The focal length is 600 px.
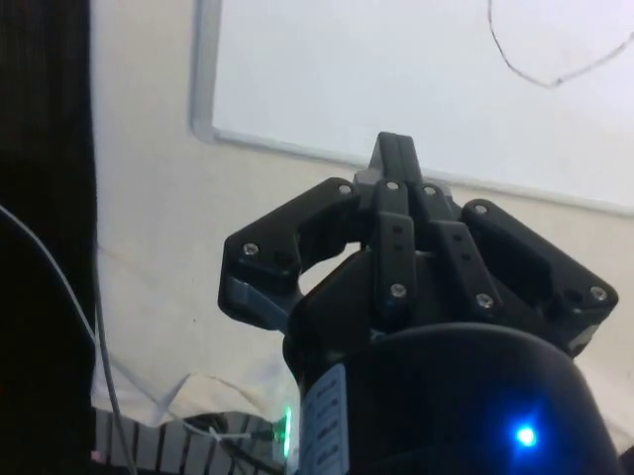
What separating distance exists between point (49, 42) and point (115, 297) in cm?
77.1

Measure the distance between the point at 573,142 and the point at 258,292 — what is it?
1.704 feet

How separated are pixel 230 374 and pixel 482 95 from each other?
51.5cm

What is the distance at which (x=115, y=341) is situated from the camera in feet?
2.677

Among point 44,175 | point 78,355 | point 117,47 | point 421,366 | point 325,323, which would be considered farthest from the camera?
point 44,175

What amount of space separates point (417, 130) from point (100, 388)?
0.603 m

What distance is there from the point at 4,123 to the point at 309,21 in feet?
3.688

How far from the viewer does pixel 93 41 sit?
543 mm

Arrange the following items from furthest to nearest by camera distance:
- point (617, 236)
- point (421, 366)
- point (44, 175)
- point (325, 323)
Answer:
point (44, 175)
point (617, 236)
point (325, 323)
point (421, 366)

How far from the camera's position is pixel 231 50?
542 mm

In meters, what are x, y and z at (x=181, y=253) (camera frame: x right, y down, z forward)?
(-0.161, 0.007, 0.710)

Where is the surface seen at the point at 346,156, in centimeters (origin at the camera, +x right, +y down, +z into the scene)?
(2.8, -9.3, 61.0)

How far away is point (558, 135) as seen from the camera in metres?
0.583

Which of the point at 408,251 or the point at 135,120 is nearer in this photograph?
the point at 408,251

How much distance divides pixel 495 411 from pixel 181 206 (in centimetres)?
59.2

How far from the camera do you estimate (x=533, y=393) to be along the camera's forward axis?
107mm

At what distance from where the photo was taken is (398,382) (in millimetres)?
109

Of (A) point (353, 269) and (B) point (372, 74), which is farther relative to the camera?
(B) point (372, 74)

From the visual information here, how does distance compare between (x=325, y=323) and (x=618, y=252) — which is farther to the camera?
(x=618, y=252)

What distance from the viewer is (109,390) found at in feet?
2.873

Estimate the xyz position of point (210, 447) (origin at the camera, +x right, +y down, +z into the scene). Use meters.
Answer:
(-0.175, 0.323, 0.979)

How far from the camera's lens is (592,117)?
56.8cm

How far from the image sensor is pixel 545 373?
112 mm
